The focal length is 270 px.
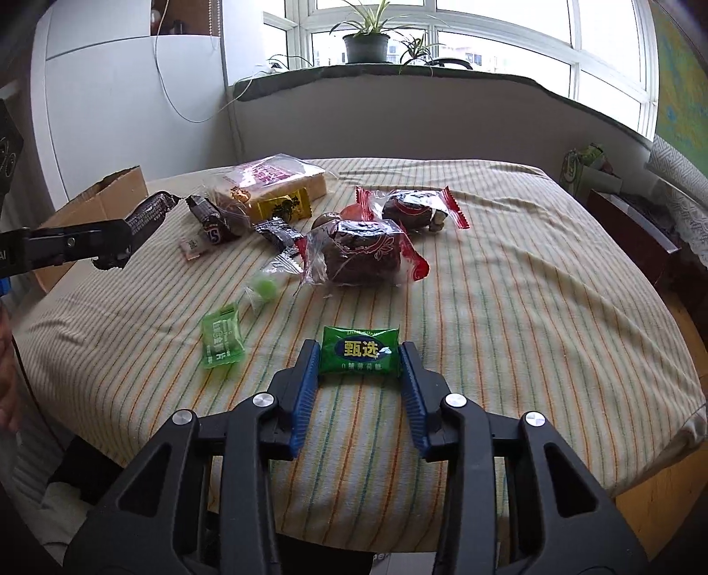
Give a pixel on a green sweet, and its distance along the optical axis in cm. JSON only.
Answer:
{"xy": [266, 288], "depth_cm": 15.0}

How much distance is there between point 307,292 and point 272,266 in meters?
0.026

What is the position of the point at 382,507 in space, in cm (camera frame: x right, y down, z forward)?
(1.0, 8.2, 7.3)

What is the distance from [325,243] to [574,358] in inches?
6.13

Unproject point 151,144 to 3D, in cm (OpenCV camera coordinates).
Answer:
(-49.5, -32.8, 46.2)

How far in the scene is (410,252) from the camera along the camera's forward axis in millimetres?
150

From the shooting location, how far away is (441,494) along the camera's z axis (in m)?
0.074

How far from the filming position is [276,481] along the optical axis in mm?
81

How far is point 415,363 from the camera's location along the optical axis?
0.100 meters

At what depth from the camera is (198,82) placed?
1.782 feet

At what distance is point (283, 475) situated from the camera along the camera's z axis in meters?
0.083

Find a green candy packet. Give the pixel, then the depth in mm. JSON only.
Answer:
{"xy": [359, 353], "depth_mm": 118}

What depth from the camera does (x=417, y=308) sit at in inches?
5.78

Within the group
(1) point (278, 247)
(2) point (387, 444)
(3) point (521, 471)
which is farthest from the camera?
(1) point (278, 247)

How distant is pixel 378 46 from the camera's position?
0.603 metres

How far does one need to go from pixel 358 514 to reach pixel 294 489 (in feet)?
0.085

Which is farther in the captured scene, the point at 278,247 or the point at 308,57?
the point at 308,57

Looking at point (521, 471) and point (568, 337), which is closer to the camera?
point (521, 471)

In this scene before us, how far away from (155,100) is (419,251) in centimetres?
72.1
